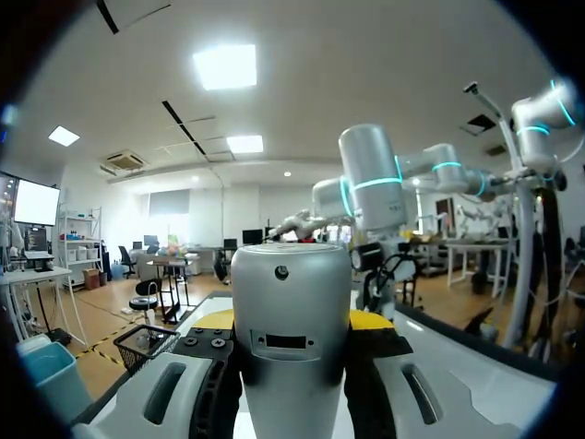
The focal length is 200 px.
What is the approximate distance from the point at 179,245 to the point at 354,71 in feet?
9.070

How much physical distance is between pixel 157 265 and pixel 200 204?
3.230 metres

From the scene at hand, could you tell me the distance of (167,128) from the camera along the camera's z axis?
227.1 cm

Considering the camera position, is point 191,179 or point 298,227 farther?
point 191,179

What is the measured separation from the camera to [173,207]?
180.23 inches

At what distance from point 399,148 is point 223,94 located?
10.632 ft

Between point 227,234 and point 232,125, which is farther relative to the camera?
point 227,234

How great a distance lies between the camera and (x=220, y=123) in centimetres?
247.7

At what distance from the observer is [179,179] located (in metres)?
4.208

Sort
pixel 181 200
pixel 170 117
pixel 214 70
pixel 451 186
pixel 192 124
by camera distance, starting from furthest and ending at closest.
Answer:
pixel 181 200
pixel 192 124
pixel 170 117
pixel 214 70
pixel 451 186

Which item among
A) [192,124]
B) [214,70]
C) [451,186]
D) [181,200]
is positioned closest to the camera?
[451,186]

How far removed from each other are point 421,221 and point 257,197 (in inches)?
171.19

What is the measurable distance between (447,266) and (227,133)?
5.093 meters

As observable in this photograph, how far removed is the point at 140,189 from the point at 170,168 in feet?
5.419

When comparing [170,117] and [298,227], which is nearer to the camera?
[298,227]

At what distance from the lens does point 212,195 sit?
4.781m

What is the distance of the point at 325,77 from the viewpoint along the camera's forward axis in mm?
1703

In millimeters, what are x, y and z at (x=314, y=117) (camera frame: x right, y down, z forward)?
(305, -1477, 2543)

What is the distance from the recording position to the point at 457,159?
0.496 meters

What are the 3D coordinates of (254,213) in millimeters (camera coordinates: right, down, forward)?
(-969, -154, 4896)

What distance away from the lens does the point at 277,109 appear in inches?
90.98

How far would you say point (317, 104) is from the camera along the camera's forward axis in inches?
87.41

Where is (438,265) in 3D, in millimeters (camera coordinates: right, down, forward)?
(3292, 997, 3416)
